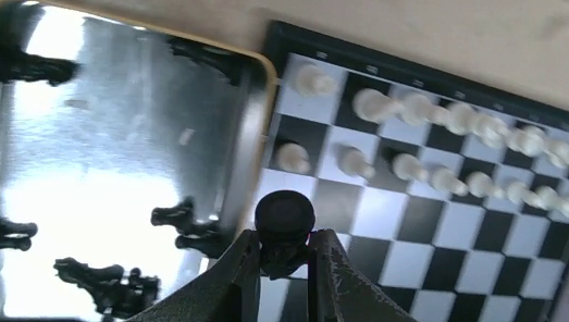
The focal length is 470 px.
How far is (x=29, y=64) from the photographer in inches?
8.54

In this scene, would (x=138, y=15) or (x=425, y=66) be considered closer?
(x=138, y=15)

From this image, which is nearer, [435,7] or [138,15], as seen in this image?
[138,15]

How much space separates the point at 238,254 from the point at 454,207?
223 mm

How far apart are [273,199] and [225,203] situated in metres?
0.136

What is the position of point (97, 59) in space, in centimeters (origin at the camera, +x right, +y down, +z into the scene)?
(-9.2, -5.0, 23.6)

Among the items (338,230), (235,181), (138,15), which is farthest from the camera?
(338,230)

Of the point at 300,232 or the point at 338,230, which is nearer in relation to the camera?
the point at 300,232

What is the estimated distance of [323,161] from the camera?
0.879 ft

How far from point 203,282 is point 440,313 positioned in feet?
0.888

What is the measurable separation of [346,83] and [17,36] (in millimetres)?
162

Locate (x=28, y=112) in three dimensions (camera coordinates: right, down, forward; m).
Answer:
(-0.123, -0.023, 0.234)

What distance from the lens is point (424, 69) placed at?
27.2cm

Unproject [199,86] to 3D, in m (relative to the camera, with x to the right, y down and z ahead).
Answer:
(-0.045, -0.040, 0.252)

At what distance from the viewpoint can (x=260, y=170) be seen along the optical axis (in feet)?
0.844

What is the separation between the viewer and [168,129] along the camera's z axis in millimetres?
254

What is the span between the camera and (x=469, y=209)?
1.006 feet

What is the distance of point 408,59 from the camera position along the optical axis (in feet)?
0.934

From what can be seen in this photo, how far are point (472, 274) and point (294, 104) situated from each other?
0.598 ft

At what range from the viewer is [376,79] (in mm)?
264

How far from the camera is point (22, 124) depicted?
0.235 m

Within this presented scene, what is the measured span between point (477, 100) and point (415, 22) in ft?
0.206

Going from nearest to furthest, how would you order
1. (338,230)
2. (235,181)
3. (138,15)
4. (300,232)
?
(300,232), (138,15), (235,181), (338,230)
